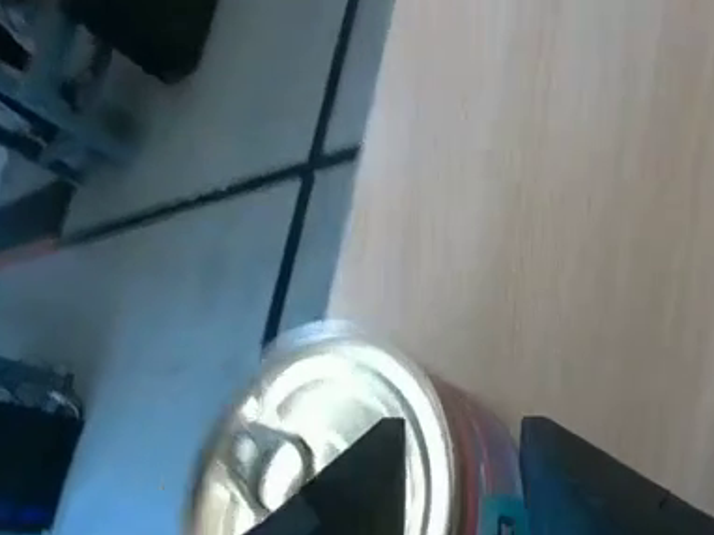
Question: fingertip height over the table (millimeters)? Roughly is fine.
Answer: I'd estimate 51 mm.

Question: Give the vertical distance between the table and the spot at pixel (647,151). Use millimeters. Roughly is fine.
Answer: It's 0 mm up.

